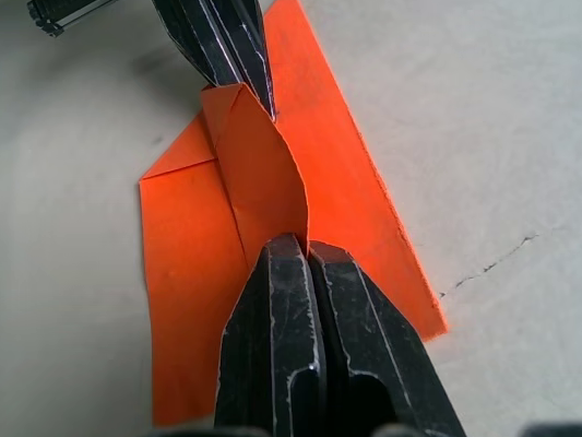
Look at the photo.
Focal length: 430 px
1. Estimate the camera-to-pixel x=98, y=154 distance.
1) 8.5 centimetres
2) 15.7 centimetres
2
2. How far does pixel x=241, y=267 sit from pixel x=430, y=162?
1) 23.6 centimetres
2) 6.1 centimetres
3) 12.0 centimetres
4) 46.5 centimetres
2
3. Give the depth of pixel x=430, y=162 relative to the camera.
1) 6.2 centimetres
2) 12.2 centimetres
2
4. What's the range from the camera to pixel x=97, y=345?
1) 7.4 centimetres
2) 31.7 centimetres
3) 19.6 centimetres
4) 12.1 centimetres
4
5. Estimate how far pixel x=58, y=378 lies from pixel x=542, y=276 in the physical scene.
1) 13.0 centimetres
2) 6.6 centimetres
1
